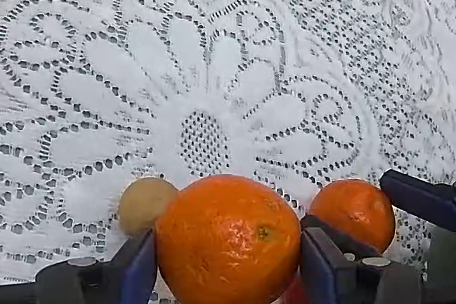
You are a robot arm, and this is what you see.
- If a robot asked for the item further left, in the camera's view, chose wrongly, which did it take, the larger orange at pixel (229, 238) or the yellow-green fruit at pixel (147, 197)?
a) the larger orange
b) the yellow-green fruit
- a) the larger orange
- If the robot visits the yellow-green fruit at pixel (147, 197) first and then the larger orange at pixel (229, 238), which way does it travel between them, left or right?
a) right
b) left
- a) right
